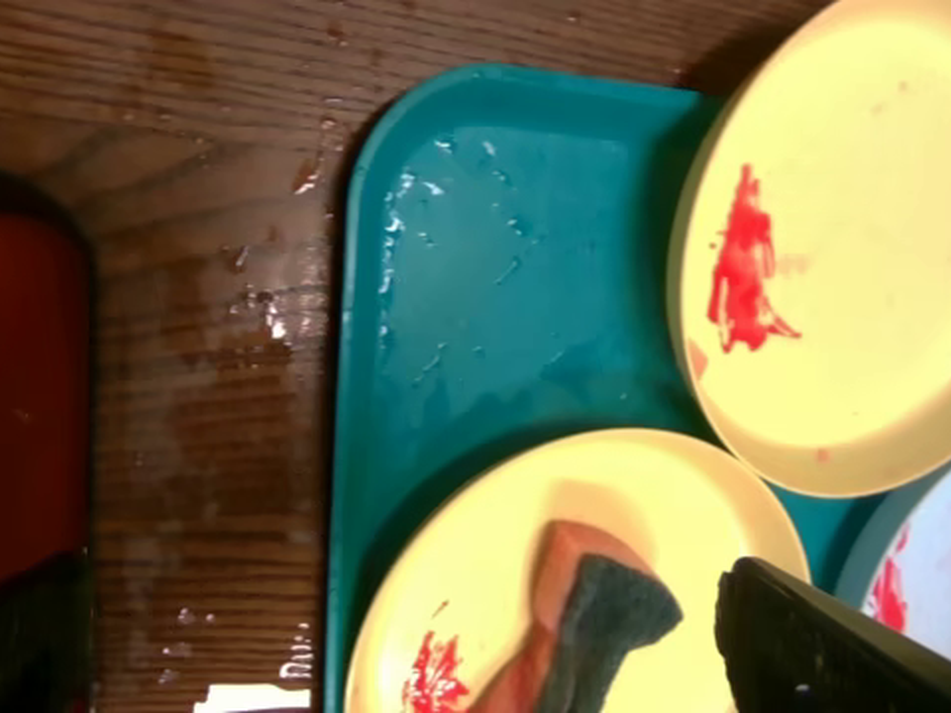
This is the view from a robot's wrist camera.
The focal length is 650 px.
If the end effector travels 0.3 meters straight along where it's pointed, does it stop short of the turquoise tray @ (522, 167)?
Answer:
No.
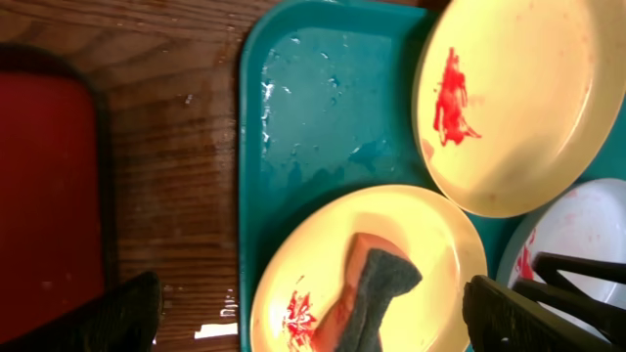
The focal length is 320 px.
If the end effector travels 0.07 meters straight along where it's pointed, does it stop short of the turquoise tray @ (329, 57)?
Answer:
Yes.
